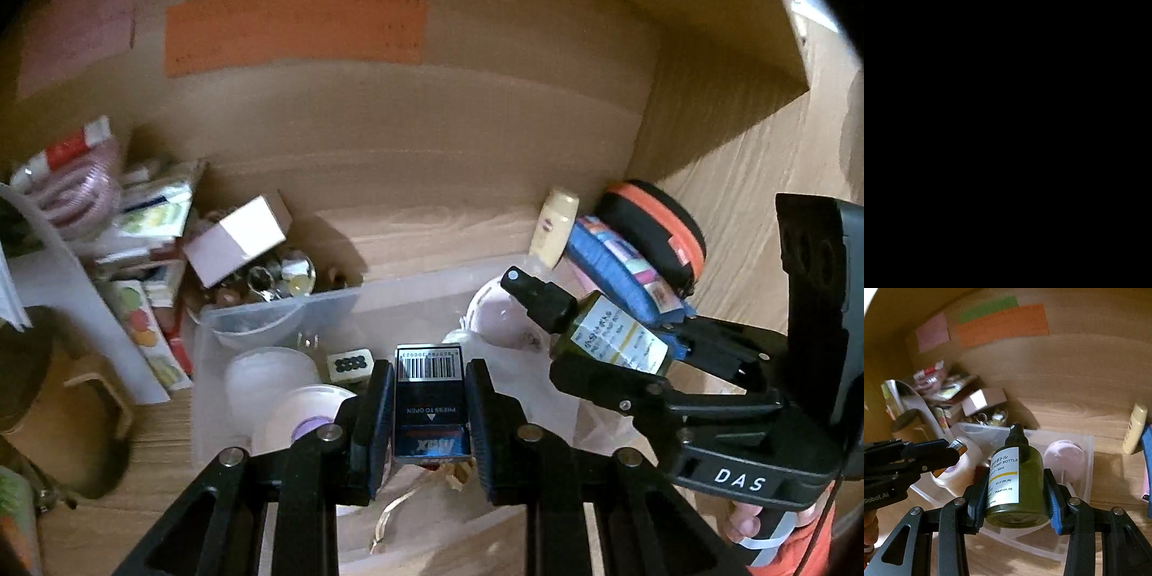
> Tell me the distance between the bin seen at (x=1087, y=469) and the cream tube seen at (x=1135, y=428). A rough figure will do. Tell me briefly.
Around 144 mm, point to point.
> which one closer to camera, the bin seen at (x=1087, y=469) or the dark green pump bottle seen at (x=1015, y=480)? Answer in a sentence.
The dark green pump bottle sits closer.
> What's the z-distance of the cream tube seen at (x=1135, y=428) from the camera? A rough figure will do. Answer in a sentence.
The cream tube seen at (x=1135, y=428) sits about 188 mm away.
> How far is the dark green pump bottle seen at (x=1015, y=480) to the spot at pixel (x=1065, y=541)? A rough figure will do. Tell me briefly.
143 mm or so.
